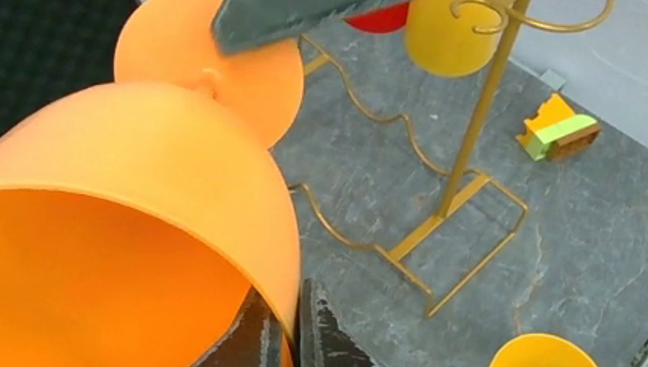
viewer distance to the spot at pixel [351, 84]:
81.6 cm
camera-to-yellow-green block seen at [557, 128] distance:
75.8 cm
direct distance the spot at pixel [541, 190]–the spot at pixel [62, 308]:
65.0 cm
